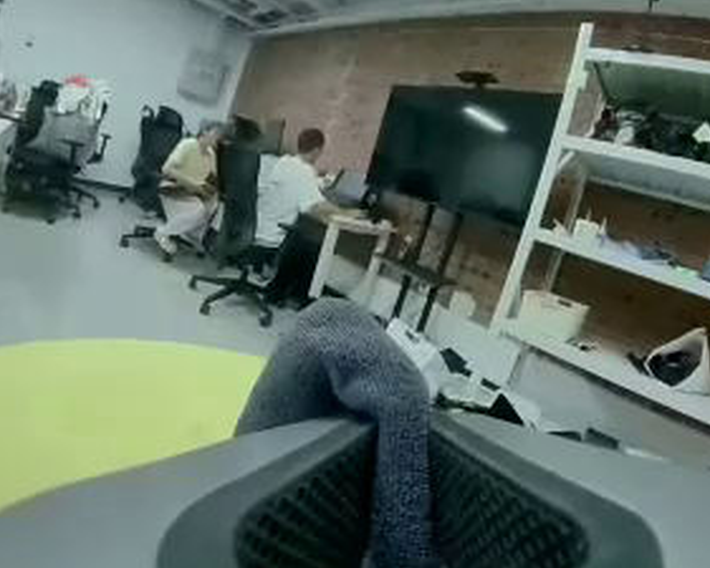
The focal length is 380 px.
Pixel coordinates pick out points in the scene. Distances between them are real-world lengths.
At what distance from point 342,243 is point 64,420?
2983 mm

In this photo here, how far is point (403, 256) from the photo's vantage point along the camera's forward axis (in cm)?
229.0

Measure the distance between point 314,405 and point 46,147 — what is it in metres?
3.823

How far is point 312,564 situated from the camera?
0.088 m

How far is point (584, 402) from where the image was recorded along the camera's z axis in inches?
77.03

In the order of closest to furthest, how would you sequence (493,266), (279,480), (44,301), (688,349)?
1. (279,480)
2. (688,349)
3. (44,301)
4. (493,266)

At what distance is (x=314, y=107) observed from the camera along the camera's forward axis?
3.737 meters

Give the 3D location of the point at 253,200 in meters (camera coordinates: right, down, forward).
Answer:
(-0.584, -0.467, 2.141)

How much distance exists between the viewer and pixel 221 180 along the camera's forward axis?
2.265 m

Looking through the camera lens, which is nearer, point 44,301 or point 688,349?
point 688,349

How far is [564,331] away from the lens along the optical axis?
1.494m

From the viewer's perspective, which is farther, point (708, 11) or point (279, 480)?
point (708, 11)

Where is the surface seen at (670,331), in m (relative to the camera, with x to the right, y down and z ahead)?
(1.636, 0.304, 1.645)

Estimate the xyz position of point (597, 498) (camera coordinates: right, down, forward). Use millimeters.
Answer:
(49, 46, 67)

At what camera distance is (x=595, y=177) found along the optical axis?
1882 mm

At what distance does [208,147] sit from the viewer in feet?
9.167

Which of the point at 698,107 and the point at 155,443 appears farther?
the point at 698,107

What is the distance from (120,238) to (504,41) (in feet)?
11.207

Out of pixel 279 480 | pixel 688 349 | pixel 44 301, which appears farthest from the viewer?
pixel 44 301

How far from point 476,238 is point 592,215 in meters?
0.779

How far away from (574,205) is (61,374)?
229.4 centimetres

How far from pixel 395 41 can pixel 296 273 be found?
228.0 centimetres

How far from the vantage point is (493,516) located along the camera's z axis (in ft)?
0.268
